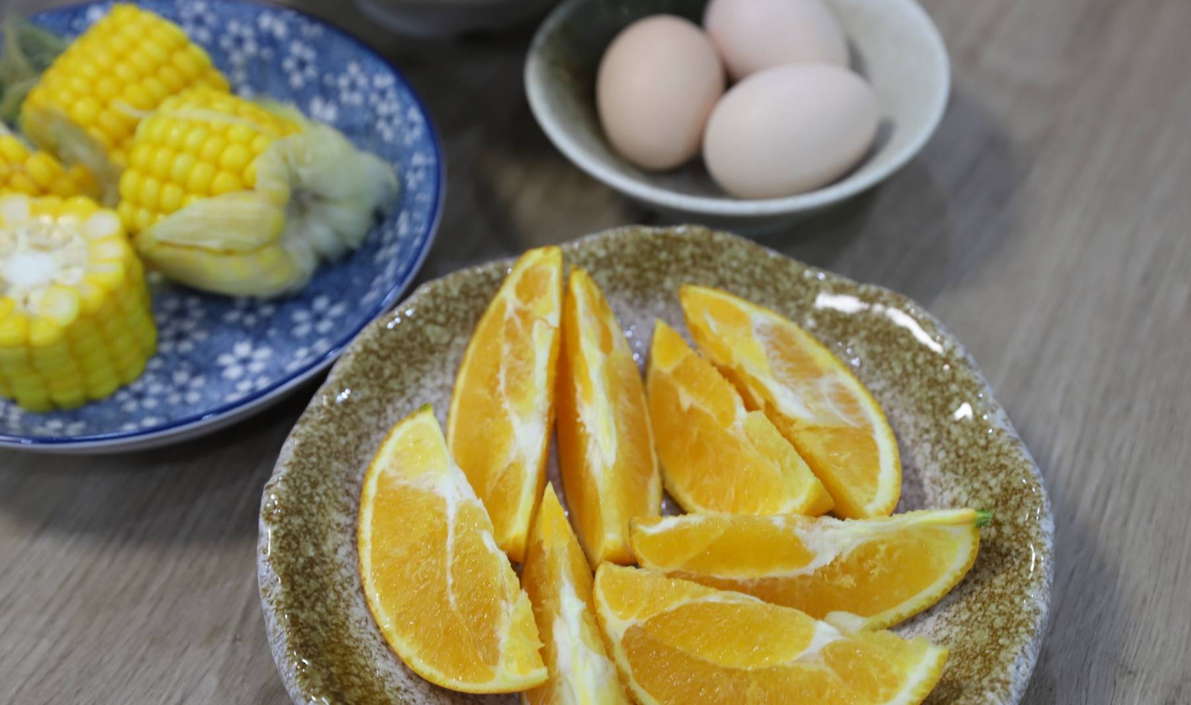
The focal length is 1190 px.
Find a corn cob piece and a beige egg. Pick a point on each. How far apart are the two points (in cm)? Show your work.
Corn cob piece: pixel (247, 193), depth ≈ 34.1 cm
Beige egg: pixel (790, 130), depth ≈ 34.9 cm
Gap across the image ≈ 15.7 cm
Depth gap = 34.9 - 34.1 = 0.8 cm
Total distance = sqrt(gap across the image^2 + depth gap^2) = sqrt(15.7^2 + 0.8^2) = 15.7 cm
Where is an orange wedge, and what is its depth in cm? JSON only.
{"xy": [821, 560], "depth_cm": 27.1}
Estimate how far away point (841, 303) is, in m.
0.320
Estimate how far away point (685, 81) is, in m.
0.368
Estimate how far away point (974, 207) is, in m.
0.390
